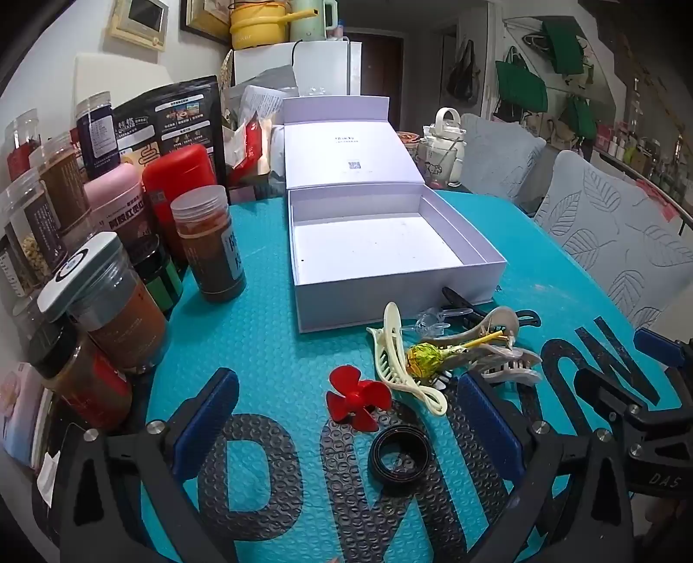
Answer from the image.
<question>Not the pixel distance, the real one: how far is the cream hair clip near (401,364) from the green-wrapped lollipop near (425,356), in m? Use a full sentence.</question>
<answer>The direct distance between the cream hair clip near (401,364) and the green-wrapped lollipop near (425,356) works out to 0.023m.</answer>
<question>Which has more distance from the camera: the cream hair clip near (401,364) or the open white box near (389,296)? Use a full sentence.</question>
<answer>From the camera's viewpoint, the farther of the open white box near (389,296) and the cream hair clip near (401,364) is the open white box.</answer>
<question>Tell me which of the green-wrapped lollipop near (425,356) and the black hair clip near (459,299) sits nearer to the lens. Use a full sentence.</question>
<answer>The green-wrapped lollipop near (425,356) and the black hair clip near (459,299) differ in depth, and the closer of them is the green-wrapped lollipop.</answer>
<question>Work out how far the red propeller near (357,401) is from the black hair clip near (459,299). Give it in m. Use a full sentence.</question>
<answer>From the red propeller near (357,401) to the black hair clip near (459,299) it is 0.141m.</answer>
